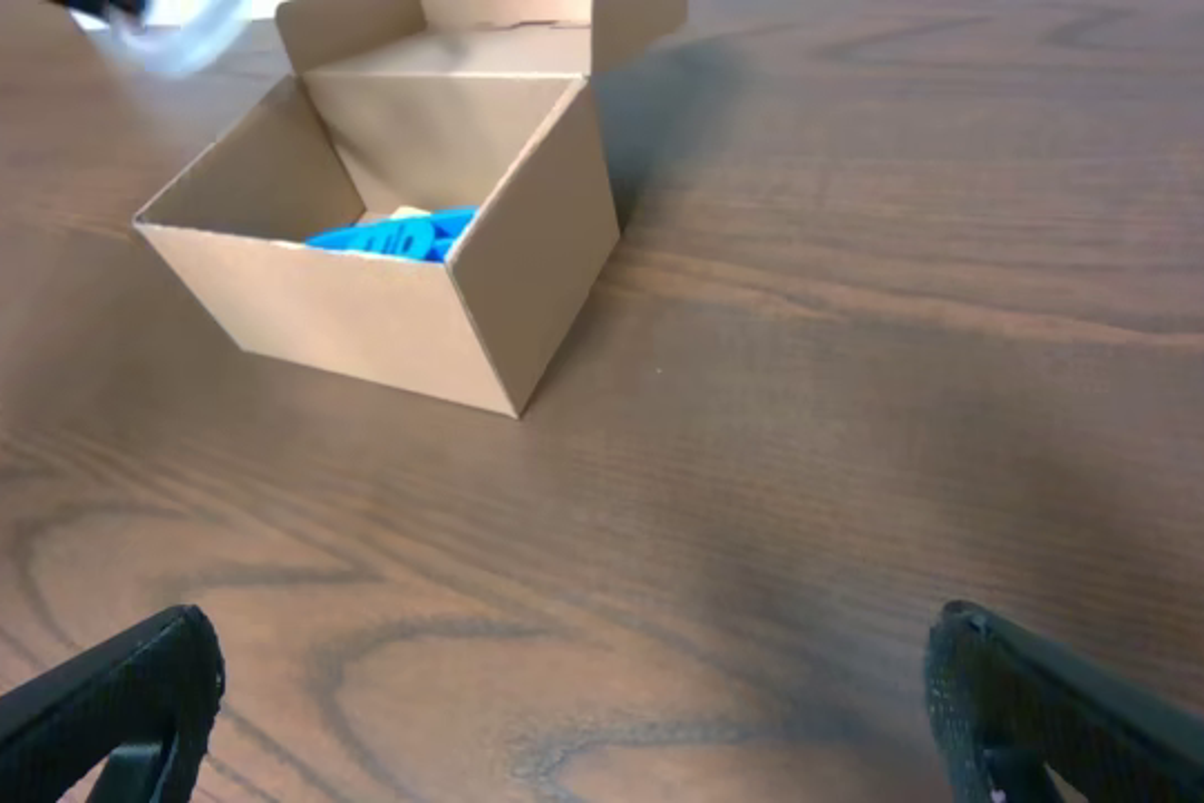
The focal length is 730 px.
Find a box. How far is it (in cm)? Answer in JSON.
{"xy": [342, 313], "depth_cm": 33.7}
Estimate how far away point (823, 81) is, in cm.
46.8
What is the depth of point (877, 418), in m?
0.306
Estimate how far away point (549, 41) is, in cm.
41.7
